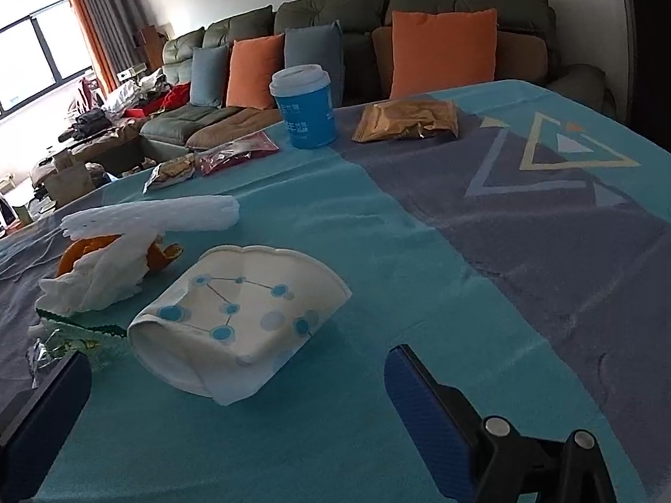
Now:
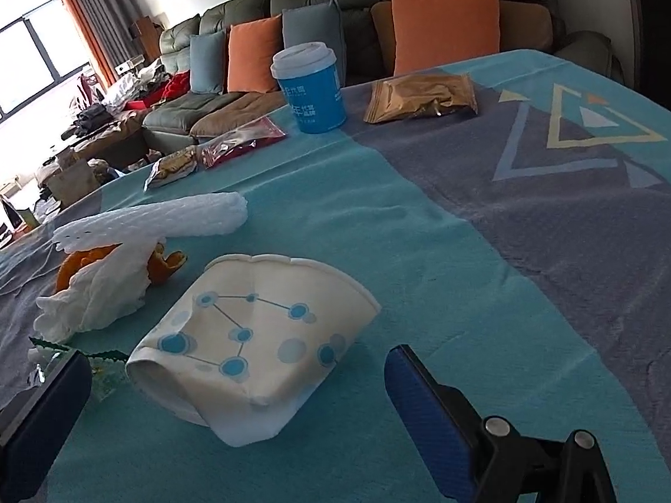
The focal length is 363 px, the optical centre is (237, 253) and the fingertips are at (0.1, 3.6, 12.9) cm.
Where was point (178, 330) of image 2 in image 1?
[175, 303]
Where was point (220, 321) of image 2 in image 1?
[212, 297]
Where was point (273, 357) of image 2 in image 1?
[256, 326]
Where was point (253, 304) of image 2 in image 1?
[241, 285]
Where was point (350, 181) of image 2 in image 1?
[334, 192]
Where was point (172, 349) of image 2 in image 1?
[169, 317]
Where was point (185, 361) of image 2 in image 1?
[180, 326]
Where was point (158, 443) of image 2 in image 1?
[148, 405]
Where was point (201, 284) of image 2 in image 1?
[197, 269]
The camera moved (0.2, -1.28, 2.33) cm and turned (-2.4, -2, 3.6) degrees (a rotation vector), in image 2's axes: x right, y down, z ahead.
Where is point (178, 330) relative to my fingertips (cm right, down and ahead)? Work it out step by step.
Same point in image 1: (175, 303)
Lens distortion: small
With the camera's turn undone = (175, 303) rotated by (2.4, 2, -3.6) degrees = (191, 291)
Parallax in y = 291 - 330 = -39 px
Pixels from centre = 291 - 253 = 38 px
Depth = (focal length * move down - pixels from centre * move ahead) / parallax = (363 * (-1.28) - 38 * 2.33) / (-39) = (-464.64 - 88.54) / (-39) = -553.18 / (-39) = 14.2 cm
Right of the camera = (x - centre x) * depth / focal length = (178 - 237) * 14.2 / 363 = -2.3 cm
Down from the camera = (y - centre y) * depth / focal length = (330 - 253) * 14.2 / 363 = 3.0 cm
Offset = (right, down, depth) - fingertips = (-2.3, 3.0, 14.2) - (0.1, 3.6, 12.9) = (-2.4, -0.6, 1.3) cm
If I closed now, would that point be between the fingertips? maybe
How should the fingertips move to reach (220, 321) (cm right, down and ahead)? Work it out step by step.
Same point in image 1: (212, 297)
Lens distortion: small
With the camera's turn undone = (212, 297) rotated by (2.4, 2, -3.6) degrees = (227, 283)
Parallax in y = 283 - 321 = -38 px
Pixels from centre = 283 - 253 = 30 px
Depth = (focal length * move down - pixels from centre * move ahead) / parallax = (363 * (-1.28) - 30 * 2.33) / (-38) = (-464.64 - 69.9) / (-38) = -534.54 / (-38) = 14.1 cm
Right of the camera = (x - centre x) * depth / focal length = (220 - 237) * 14.1 / 363 = -0.7 cm
Down from the camera = (y - centre y) * depth / focal length = (321 - 253) * 14.1 / 363 = 2.6 cm
Offset = (right, down, depth) - fingertips = (-0.7, 2.6, 14.1) - (0.1, 3.6, 12.9) = (-0.8, -1.0, 1.2) cm
If I closed now, would that point be between the fingertips? maybe
